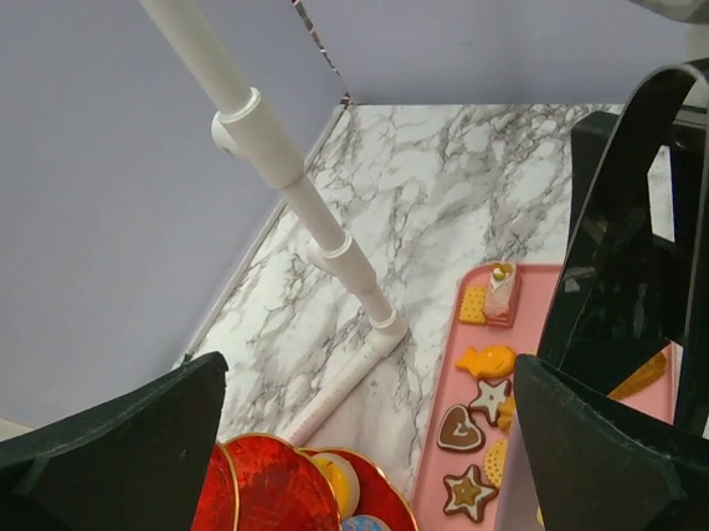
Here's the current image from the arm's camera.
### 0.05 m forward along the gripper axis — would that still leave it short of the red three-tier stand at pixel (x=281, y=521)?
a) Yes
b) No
b

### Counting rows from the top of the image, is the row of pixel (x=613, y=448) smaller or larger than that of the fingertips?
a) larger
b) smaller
a

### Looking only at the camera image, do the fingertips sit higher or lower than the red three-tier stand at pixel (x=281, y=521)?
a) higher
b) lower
a

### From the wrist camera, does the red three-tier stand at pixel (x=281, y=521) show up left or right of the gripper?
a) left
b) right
a

